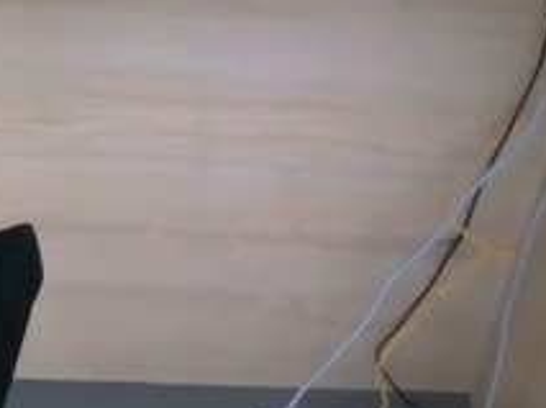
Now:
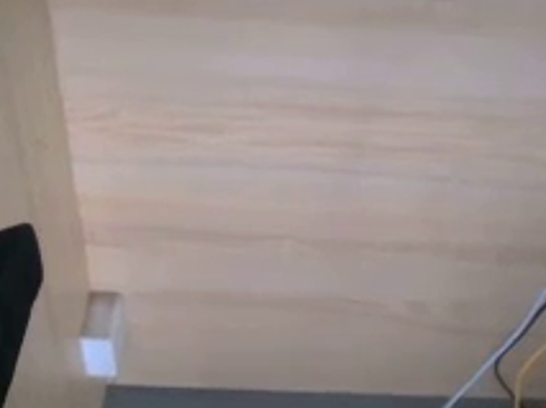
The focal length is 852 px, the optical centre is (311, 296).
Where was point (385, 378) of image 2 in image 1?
[271, 371]
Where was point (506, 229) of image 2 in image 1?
[366, 219]
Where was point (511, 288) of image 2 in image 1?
[382, 280]
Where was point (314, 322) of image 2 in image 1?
[189, 313]
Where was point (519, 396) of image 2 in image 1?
[408, 390]
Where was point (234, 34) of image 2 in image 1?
[60, 22]
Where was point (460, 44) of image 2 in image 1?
[287, 31]
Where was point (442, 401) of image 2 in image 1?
[329, 394]
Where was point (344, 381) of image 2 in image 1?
[230, 373]
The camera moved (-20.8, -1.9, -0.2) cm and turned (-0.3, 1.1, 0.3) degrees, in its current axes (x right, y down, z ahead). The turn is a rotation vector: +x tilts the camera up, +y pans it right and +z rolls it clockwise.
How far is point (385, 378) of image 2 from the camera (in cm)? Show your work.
Same point in image 1: (271, 371)
Lens distortion: small
Without the rotation = (271, 371) rotated by (0.3, -1.1, -0.3) degrees = (255, 367)
Disparity in x = 255 - 385 = -130 px
Pixels from centre = 255 - 311 = -56 px
Depth = (focal length * move right - pixels from centre * move ahead) / disparity = (852 * (-20.8) - (-56) * (-0.2)) / (-130) = (-17721.6 - 11.2) / (-130) = -17732.8 / (-130) = 136.4 cm
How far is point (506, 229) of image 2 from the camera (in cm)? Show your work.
Same point in image 1: (366, 219)
Lens distortion: small
Without the rotation = (366, 219) rotated by (0.3, -1.1, -0.3) degrees = (349, 214)
Disparity in x = 349 - 506 = -157 px
Pixels from centre = 349 - 311 = 38 px
Depth = (focal length * move right - pixels from centre * move ahead) / disparity = (852 * (-20.8) - 38 * (-0.2)) / (-157) = (-17721.6 - (-7.6)) / (-157) = -17714 / (-157) = 112.8 cm
